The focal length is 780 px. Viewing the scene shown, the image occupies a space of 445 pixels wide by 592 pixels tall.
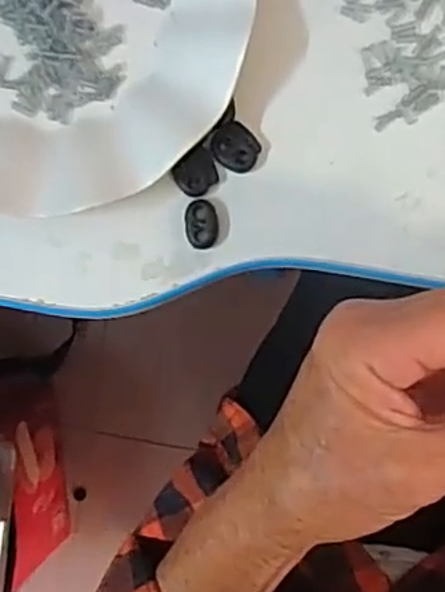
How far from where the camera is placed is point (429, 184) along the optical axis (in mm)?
347

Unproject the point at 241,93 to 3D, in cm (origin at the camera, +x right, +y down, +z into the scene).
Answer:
(0.9, -9.0, 35.6)

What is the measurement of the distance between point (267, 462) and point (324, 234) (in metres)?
0.12

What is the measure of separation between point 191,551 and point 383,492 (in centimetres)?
8.7

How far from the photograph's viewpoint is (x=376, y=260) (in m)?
0.35

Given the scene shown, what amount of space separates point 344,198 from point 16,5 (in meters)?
0.17

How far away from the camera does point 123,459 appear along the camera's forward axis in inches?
42.21

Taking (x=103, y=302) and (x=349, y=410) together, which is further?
(x=103, y=302)

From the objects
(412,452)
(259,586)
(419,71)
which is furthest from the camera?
(419,71)

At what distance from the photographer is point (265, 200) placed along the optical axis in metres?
0.36

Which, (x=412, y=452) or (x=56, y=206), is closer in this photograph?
(x=412, y=452)

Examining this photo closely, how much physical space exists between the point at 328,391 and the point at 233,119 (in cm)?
15.4

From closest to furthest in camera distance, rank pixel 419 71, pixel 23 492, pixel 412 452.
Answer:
pixel 412 452 → pixel 419 71 → pixel 23 492

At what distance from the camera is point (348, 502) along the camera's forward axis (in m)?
0.26

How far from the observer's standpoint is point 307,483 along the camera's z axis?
25.9 cm

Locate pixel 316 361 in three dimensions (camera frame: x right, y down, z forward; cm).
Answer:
(3.1, 2.2, 25.5)

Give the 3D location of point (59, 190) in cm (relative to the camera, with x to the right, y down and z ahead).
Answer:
(-7.1, -4.6, 34.8)

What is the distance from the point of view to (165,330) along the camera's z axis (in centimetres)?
106.5

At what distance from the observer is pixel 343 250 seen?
0.35m

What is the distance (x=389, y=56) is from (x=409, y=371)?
0.544 feet

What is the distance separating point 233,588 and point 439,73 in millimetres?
236

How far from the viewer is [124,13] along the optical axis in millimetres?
360

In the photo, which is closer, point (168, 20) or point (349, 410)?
point (349, 410)
